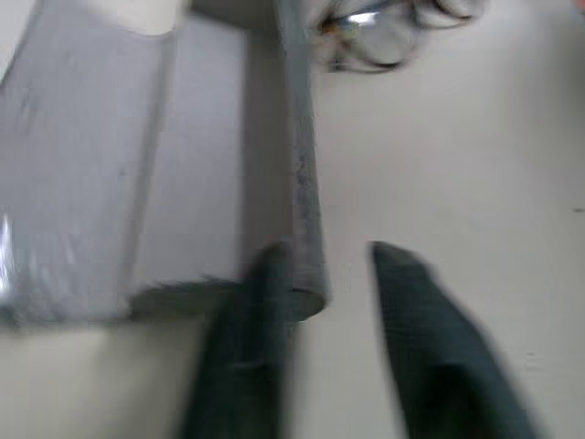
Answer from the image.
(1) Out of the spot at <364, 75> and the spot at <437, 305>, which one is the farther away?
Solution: The spot at <364, 75>.
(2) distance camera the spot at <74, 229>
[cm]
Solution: 11.8 cm.
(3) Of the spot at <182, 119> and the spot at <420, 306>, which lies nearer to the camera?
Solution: The spot at <420, 306>.
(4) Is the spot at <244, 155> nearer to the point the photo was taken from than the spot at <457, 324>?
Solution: No.
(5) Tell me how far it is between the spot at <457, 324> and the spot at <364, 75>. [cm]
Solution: 14.3 cm.
